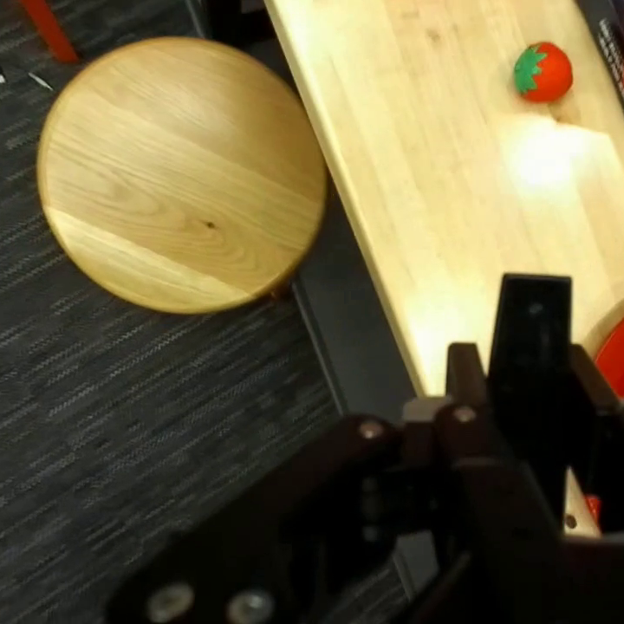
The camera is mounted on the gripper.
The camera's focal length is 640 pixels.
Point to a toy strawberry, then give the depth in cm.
(x=543, y=72), 48.7 cm
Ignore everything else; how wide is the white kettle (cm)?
I can't tell, because I don't see any white kettle.
